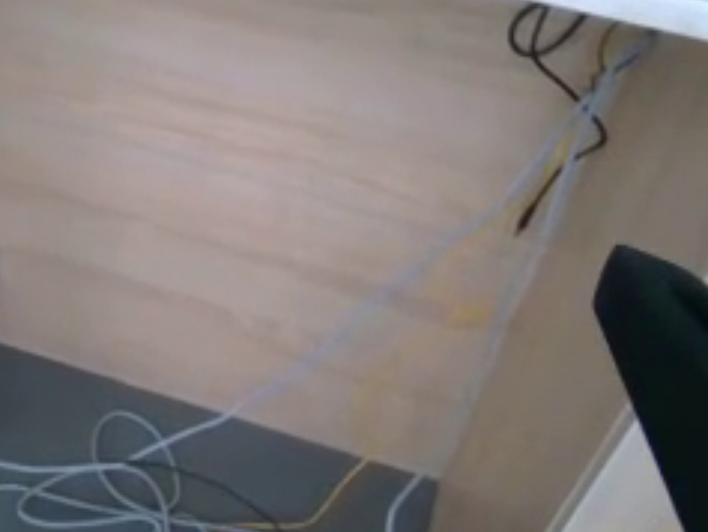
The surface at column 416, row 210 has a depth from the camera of 118 cm.
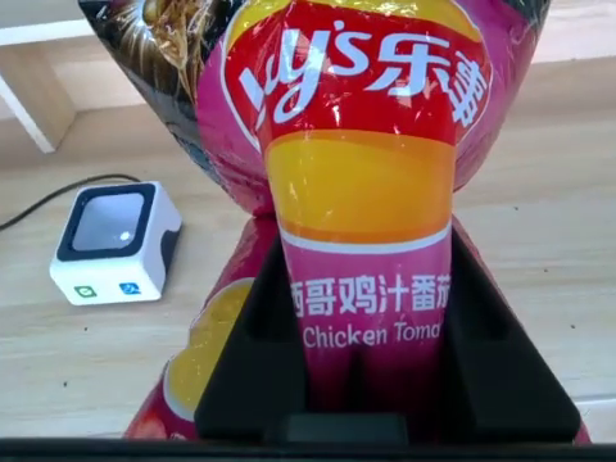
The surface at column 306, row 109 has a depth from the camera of 7 cm.
